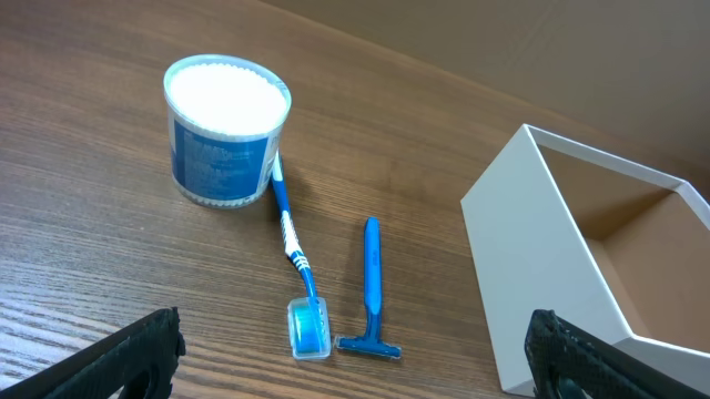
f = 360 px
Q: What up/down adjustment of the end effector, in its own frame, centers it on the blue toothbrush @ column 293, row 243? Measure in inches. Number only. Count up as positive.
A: -2.8
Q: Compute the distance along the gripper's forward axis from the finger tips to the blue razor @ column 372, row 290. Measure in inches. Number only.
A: 5.1
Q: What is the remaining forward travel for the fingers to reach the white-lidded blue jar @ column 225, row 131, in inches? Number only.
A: 5.6
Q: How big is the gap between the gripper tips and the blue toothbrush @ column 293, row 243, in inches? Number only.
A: 6.8
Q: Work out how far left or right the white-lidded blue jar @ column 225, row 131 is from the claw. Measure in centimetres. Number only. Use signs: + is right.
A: -7.8
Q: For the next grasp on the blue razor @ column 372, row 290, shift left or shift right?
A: right
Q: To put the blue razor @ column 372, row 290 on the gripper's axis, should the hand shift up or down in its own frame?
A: down
